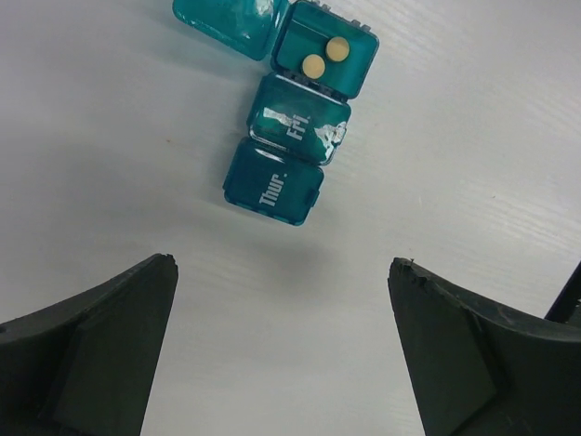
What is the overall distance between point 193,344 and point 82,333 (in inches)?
5.06

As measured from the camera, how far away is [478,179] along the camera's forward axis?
0.655ft

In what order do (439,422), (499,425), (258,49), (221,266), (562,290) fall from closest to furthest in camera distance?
1. (499,425)
2. (439,422)
3. (258,49)
4. (221,266)
5. (562,290)

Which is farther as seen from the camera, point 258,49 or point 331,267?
point 331,267

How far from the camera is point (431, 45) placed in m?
0.172

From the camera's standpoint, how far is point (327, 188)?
186 mm

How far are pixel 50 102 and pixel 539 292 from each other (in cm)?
29.1

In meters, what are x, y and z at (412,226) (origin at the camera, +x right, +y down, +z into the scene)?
(0.067, 0.005, 0.202)

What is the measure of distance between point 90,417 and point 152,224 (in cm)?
10.3

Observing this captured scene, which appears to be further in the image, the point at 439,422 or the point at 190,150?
the point at 190,150

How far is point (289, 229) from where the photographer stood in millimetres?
189

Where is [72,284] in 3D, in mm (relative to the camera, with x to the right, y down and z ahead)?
(-108, 33, 179)

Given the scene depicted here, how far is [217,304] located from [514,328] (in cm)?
15.0

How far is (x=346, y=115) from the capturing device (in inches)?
6.08

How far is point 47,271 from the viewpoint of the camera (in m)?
0.175

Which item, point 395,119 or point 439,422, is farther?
point 395,119

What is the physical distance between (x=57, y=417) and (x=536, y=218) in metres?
0.243

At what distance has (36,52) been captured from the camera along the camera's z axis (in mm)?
146

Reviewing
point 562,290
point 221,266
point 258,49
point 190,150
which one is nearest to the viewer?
point 258,49

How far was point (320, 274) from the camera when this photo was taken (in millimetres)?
201

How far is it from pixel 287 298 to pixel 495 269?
12.9cm

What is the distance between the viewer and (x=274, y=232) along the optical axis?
0.189 meters

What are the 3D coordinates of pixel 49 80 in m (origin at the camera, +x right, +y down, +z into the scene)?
(-0.100, -0.057, 0.150)
